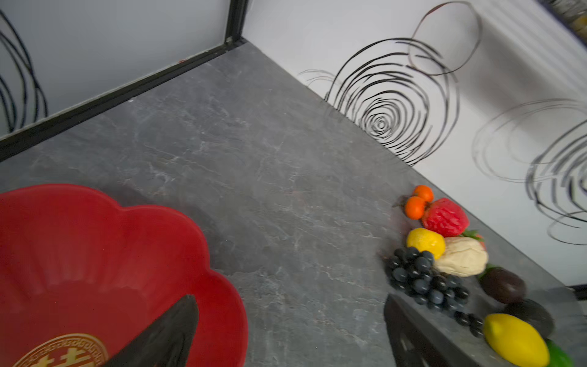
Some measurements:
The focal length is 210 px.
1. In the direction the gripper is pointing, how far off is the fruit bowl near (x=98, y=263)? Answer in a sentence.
It's 73 mm.
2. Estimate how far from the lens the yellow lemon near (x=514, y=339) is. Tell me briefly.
About 318 mm.
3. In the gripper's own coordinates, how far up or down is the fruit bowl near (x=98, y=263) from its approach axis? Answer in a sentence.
In the tool frame, the vertical correction needed to align with the fruit bowl near (x=98, y=263) is 53 mm down.
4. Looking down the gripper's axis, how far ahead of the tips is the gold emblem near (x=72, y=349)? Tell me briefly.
26 mm.
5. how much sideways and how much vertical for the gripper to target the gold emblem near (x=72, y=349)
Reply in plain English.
Needs 171 mm to the left and 90 mm down to point at the gold emblem near (x=72, y=349).
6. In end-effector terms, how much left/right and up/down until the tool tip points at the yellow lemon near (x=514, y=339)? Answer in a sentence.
Correction is 347 mm to the right and 255 mm down.
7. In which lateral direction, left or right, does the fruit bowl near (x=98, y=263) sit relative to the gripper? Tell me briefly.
Left, no doubt.
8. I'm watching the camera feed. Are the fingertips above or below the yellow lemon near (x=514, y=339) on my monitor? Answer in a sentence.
In the image, the fingertips are above the yellow lemon near (x=514, y=339).
